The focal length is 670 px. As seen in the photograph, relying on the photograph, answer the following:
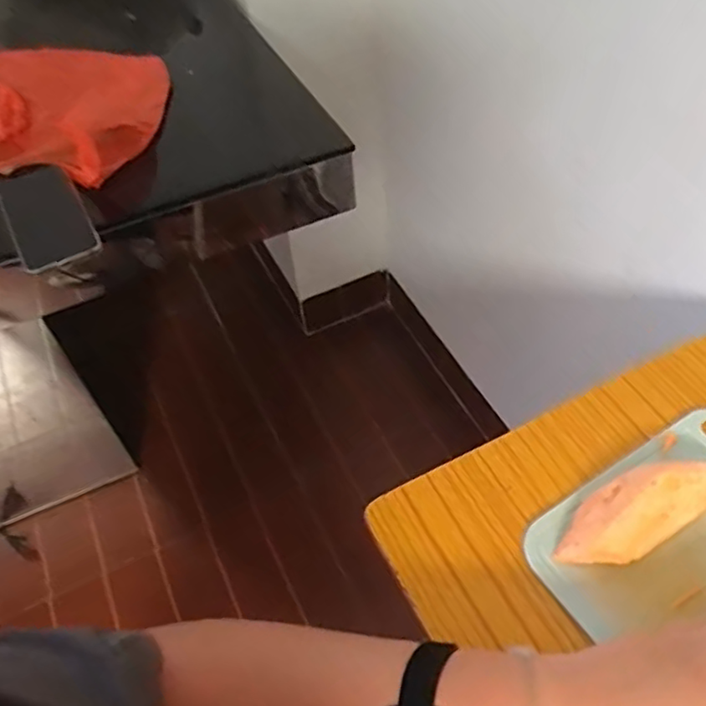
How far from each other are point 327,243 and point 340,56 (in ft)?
1.379

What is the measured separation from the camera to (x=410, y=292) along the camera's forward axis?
1.610 m

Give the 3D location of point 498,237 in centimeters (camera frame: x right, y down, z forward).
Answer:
(33.8, -26.9, 154.9)

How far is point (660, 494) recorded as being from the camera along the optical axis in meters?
0.462

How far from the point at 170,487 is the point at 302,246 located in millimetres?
568

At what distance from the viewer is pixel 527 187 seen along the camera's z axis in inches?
58.05

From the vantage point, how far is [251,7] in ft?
3.248

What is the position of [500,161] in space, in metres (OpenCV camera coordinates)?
(0.317, -0.408, 1.430)

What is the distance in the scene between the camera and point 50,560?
4.344 ft

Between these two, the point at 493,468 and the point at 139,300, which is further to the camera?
the point at 139,300

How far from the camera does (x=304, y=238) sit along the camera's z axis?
1.430 metres

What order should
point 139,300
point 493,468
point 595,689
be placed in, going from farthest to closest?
1. point 139,300
2. point 493,468
3. point 595,689

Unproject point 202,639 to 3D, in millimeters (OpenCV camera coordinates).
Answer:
(-92, 175, 409)

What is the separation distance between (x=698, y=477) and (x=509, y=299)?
1159 mm

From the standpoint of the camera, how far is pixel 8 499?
1403 mm

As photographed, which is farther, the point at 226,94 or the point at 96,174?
the point at 226,94

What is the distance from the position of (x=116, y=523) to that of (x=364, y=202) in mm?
843

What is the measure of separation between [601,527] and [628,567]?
3.7cm

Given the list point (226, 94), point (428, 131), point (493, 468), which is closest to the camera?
point (493, 468)

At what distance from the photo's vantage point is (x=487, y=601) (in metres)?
0.465

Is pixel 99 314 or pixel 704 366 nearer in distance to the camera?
pixel 704 366

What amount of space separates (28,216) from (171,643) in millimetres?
642

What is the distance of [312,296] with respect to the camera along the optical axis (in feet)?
5.068
